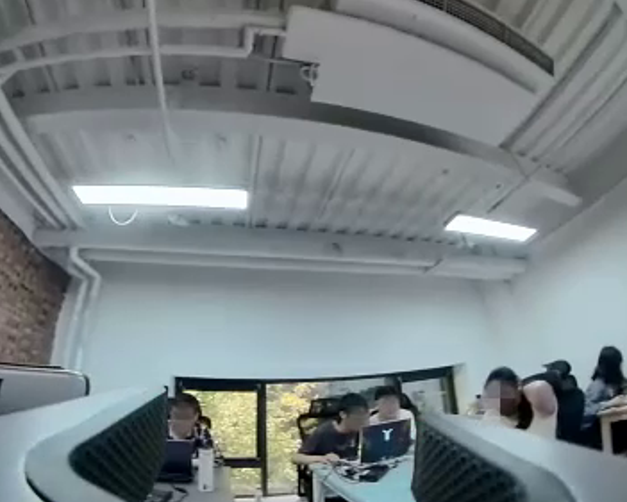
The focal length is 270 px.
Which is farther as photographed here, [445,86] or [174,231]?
[174,231]

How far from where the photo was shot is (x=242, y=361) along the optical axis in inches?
96.36

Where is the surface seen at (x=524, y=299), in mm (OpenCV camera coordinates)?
(2787, 603, 3079)

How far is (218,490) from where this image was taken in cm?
90.3

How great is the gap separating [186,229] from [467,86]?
2.203 m

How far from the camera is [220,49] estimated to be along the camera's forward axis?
100.8 cm

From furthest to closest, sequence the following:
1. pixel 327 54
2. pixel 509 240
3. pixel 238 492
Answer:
pixel 509 240 → pixel 238 492 → pixel 327 54

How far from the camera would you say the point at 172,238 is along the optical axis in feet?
6.617

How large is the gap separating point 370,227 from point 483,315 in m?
2.147

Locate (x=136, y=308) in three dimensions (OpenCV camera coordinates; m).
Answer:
(-1.759, 0.566, 2.319)

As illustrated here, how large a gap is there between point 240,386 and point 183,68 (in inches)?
105.94

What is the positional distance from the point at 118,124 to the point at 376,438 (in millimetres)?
2326

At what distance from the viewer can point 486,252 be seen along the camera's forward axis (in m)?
3.279

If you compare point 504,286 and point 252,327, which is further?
point 504,286

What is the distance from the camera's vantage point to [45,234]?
1642mm

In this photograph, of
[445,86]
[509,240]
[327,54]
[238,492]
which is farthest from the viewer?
[509,240]

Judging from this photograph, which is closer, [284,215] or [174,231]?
[174,231]

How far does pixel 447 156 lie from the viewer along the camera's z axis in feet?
5.845

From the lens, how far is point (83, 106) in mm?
1148

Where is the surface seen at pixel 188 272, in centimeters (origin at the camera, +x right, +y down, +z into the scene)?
(-130.7, 22.0, 262.9)

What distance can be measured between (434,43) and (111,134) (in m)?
2.093

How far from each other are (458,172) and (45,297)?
3.972 metres

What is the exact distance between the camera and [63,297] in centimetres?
203.8
